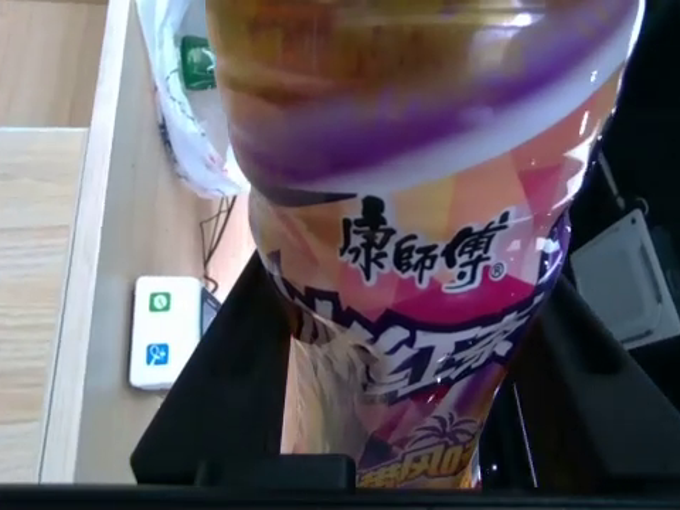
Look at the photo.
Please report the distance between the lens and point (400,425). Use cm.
approx. 9.4 centimeters
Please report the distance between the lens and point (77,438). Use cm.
approx. 30.3 centimeters
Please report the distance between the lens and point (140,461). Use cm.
approx. 6.8 centimeters
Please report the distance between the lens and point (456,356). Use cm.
approx. 8.3 centimeters
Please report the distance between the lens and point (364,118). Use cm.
approx. 6.1 centimeters
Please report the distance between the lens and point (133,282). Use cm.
approx. 43.0 centimeters
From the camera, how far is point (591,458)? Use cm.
approx. 6.6 centimeters
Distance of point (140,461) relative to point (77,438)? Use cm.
approx. 28.6 centimeters
